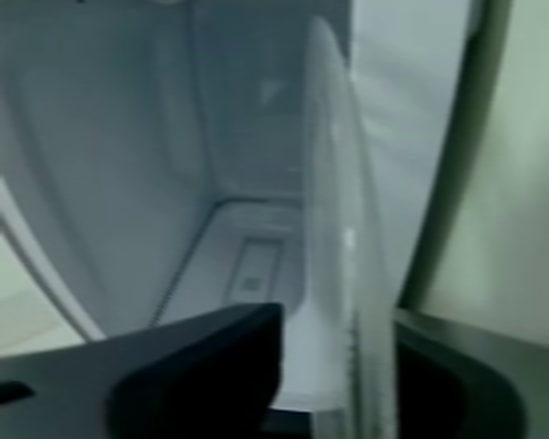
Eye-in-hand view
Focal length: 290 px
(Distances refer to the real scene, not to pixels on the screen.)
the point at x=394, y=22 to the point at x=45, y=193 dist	8 in.
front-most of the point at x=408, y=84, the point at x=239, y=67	The point at x=408, y=84.
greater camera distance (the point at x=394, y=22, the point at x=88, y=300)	The point at x=88, y=300.
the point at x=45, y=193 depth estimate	6 in.
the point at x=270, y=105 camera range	13 in.
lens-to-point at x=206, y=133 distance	14 in.
